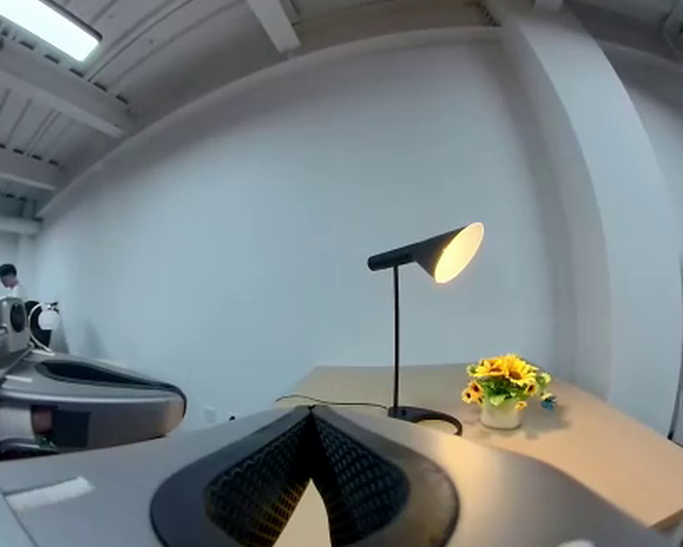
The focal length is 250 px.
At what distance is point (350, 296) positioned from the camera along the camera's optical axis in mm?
1220

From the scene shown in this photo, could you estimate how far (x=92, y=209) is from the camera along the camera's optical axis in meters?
1.816

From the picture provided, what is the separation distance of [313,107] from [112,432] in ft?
5.419

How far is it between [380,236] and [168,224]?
1.453 meters

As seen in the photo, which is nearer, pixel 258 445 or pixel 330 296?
pixel 258 445

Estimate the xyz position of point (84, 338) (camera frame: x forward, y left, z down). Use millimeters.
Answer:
(1745, 2569, 646)

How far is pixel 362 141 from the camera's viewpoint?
126.9 centimetres

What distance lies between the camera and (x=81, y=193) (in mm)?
1915

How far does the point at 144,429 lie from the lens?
9.4 cm

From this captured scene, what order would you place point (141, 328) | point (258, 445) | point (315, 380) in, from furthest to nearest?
point (141, 328) > point (315, 380) > point (258, 445)

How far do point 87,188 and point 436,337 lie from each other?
346.8 cm

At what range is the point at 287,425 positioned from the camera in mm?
81

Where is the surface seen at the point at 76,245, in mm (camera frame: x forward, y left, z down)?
(1873, 2840, -348)

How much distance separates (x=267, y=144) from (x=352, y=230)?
764mm

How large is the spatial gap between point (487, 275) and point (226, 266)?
1.376 meters

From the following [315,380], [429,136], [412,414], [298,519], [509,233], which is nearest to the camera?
[298,519]

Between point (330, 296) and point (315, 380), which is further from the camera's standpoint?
point (330, 296)

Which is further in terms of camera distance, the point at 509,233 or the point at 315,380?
the point at 509,233

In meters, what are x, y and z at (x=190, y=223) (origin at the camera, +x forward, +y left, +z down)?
(1.483, 0.995, -0.344)

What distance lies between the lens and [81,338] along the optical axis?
176.3cm

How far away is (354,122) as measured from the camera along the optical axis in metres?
1.286

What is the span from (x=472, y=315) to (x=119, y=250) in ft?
8.333

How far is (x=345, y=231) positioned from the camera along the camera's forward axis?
4.103ft
